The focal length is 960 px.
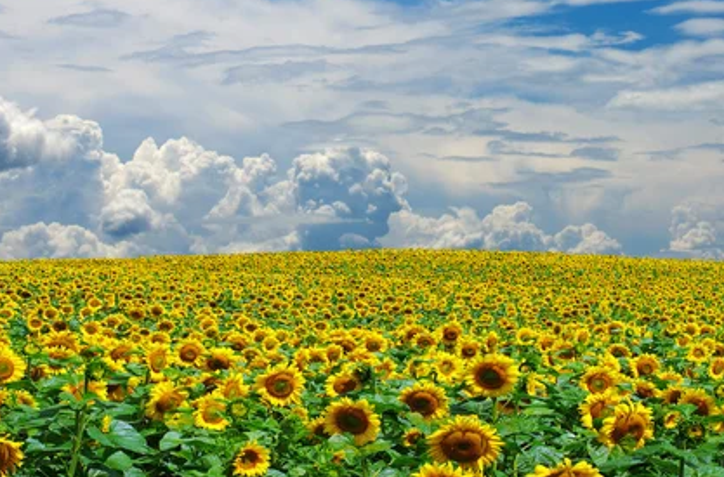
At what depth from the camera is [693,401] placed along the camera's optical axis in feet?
20.9

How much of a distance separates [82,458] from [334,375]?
84.7 inches

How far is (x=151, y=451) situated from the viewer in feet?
18.2

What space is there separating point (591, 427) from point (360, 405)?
1.54 metres

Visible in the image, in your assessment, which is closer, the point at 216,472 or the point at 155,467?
the point at 216,472

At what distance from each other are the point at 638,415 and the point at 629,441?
17 cm

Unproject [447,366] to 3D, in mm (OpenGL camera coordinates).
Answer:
(607, -918, -6849)

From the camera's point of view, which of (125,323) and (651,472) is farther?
(125,323)

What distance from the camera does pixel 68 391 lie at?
5792mm

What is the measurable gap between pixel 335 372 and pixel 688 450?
2.78m

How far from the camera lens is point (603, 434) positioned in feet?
18.1

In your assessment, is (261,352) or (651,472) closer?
(651,472)

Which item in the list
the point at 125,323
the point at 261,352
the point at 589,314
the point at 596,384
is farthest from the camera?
the point at 589,314

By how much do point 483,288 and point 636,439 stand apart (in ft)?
80.3

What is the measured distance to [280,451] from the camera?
232 inches

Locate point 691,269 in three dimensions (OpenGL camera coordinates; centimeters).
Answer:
(1534, -146, -4491)

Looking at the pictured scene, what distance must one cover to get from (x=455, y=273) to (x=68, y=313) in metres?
26.1

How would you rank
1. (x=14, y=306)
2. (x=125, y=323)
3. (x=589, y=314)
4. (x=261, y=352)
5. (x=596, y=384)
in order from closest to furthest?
(x=596, y=384) → (x=261, y=352) → (x=125, y=323) → (x=14, y=306) → (x=589, y=314)

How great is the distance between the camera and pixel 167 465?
561cm

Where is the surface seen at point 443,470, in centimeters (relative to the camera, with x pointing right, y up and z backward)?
(37, -106, -438)

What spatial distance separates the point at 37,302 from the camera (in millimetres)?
18924

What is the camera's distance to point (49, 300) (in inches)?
747

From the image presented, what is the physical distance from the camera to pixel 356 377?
21.7 feet
